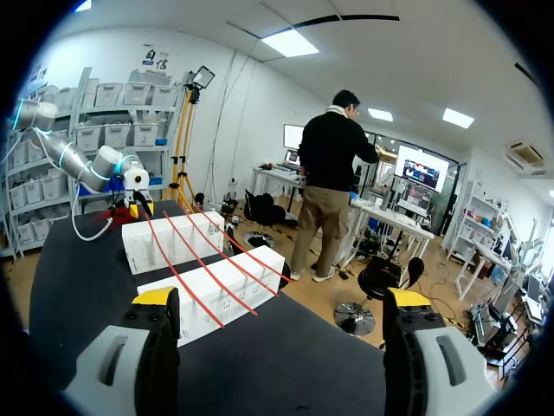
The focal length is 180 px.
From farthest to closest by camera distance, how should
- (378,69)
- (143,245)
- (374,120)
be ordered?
(374,120), (378,69), (143,245)

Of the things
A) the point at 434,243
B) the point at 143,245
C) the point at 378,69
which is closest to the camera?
the point at 143,245

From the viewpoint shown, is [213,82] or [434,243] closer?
[213,82]

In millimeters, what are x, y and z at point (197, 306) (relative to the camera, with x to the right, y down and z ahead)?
(-122, 138, 221)

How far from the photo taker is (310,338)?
0.292 m

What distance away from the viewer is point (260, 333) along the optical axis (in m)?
0.289

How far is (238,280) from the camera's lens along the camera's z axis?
0.908ft

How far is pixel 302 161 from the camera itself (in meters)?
1.382

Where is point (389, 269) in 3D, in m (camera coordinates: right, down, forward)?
(1.314, 0.695, 1.877)

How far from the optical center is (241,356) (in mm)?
232

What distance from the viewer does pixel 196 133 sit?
2.201m

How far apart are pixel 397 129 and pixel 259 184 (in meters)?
4.352

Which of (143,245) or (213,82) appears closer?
(143,245)

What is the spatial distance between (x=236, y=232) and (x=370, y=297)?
1689 millimetres

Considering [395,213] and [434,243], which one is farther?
[434,243]

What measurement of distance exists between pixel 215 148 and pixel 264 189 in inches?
40.23

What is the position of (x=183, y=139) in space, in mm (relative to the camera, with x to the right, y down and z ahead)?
(-1339, -991, 2079)

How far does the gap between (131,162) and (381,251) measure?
2.858 metres

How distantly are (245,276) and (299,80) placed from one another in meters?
3.971

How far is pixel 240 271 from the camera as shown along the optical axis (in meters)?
0.297

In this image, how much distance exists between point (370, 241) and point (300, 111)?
3070 mm

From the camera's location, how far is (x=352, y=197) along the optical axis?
5.847ft

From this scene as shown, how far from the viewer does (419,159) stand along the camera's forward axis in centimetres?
145.7
